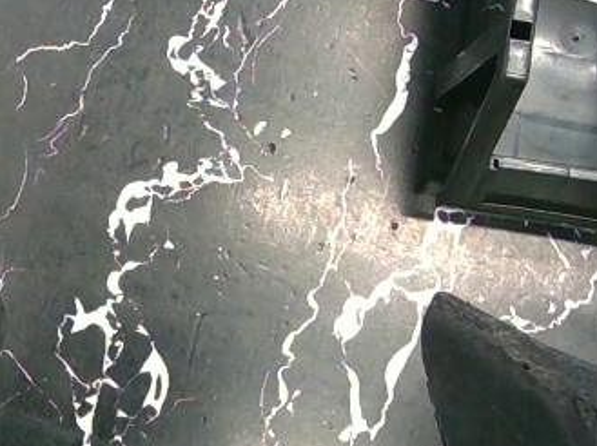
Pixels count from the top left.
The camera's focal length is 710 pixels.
How far from the camera would you say the point at (303, 35) is? (in m) Roughly is fine.
Answer:
0.32 m
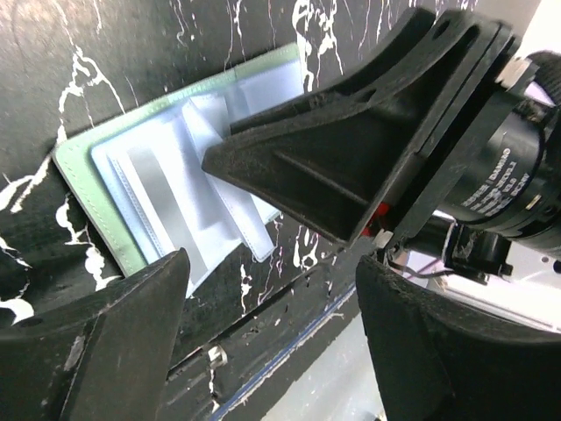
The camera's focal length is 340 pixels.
How far from the camera would you say the point at (453, 222) is? (in m) Roughly is fine.
Answer:
0.48 m
